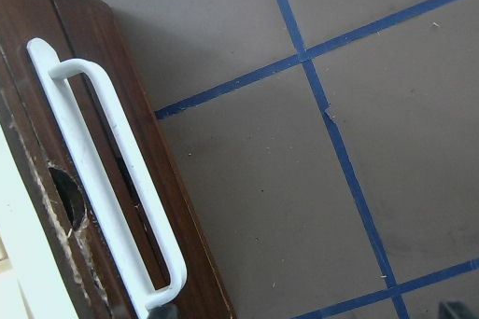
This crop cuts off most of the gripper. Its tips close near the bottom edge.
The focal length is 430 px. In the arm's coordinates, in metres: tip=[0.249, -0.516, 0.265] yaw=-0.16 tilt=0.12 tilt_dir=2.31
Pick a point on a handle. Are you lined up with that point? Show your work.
Handle: at (53, 71)
Going straight down, the gripper lands at: (314, 208)
Error right in the image ≈ -0.155 m
Error up in the image ≈ 0.111 m
Image right, in the arm's axes = (cos(yaw), sin(yaw)) = (cos(-0.16), sin(-0.16)) = (0.987, -0.159)
Image up, in the arm's axes = (-sin(yaw), cos(yaw)) = (0.159, 0.987)
Move = error right × image right + error up × image up = -0.155 × (0.987, -0.159) + 0.111 × (0.159, 0.987) = (-0.135, 0.134) m
Goal = tip + move = (0.249, -0.516) + (-0.135, 0.134) = (0.114, -0.382) m
Distance to move = √((-0.135)² + 0.134²) = 0.190 m
Lined up (within 0.02 m)? 0.190 ≥ 0.02, so no
